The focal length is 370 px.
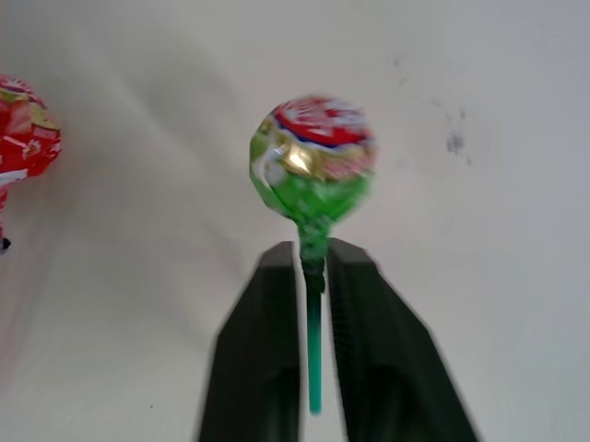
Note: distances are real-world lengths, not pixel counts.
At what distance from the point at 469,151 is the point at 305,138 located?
11.8 cm

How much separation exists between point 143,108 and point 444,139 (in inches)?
5.16

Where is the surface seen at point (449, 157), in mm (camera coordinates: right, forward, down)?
(73, 167, -29)

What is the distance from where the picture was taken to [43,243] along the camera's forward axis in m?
0.134

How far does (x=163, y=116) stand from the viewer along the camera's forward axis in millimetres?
144

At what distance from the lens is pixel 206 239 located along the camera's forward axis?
138mm

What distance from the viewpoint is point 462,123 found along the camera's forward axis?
0.560 feet

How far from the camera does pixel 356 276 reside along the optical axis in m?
0.077

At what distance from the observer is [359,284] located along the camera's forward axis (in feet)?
0.245

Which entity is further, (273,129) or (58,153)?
(58,153)

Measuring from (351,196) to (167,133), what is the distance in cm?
8.8

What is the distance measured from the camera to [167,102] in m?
0.144

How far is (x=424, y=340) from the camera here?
67 mm

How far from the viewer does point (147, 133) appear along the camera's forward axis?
0.468 ft

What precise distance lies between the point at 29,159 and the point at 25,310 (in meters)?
0.057

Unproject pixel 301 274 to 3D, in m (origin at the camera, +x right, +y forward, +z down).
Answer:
(0.003, 0.097, 0.015)

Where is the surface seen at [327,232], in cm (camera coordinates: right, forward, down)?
(1.0, 9.2, 0.3)

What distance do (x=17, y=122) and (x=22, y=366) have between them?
3.45 inches

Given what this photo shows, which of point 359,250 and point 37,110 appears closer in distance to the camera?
point 359,250

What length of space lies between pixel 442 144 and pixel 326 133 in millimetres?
101

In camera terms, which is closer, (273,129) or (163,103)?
(273,129)
